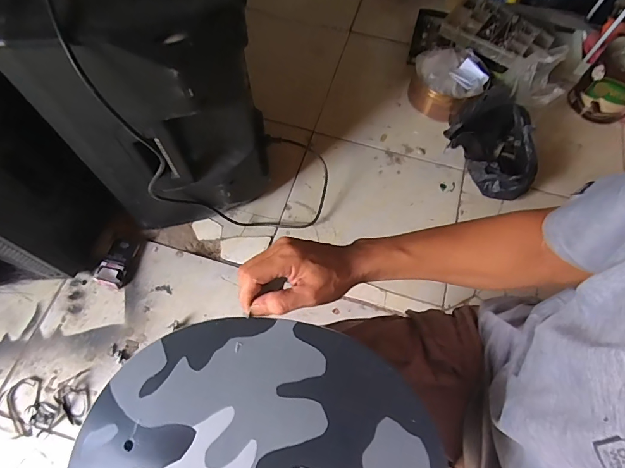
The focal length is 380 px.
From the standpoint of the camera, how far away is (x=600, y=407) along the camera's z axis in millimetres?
229

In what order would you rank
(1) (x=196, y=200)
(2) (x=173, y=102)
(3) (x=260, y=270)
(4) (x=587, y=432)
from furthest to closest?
(1) (x=196, y=200) > (2) (x=173, y=102) > (3) (x=260, y=270) > (4) (x=587, y=432)

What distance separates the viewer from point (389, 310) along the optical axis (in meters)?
0.817

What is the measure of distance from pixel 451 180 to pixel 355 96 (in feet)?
1.196

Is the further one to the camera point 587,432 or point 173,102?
point 173,102

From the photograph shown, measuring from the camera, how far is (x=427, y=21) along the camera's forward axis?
1.110m

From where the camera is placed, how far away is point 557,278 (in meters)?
0.403

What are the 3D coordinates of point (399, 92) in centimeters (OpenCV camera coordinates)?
(23.8, -38.7, 104.6)

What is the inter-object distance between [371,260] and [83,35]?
1.357 ft

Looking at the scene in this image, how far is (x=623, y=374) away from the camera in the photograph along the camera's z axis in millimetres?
220

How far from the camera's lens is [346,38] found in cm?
112.1

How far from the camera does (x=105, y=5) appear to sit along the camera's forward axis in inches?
17.87

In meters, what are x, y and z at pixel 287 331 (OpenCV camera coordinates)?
(-0.024, 0.095, 0.373)

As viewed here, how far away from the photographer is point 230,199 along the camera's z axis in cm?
81.6

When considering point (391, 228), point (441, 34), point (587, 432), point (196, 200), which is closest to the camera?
point (587, 432)

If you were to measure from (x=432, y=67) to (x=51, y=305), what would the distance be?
103.7 cm

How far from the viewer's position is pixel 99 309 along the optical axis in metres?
0.794

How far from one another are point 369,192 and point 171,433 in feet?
2.331

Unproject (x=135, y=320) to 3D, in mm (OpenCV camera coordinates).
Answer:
(-367, 179, 790)

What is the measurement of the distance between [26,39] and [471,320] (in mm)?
613

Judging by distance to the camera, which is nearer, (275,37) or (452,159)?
(452,159)

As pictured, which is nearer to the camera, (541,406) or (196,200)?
(541,406)

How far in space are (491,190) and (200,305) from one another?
0.712m
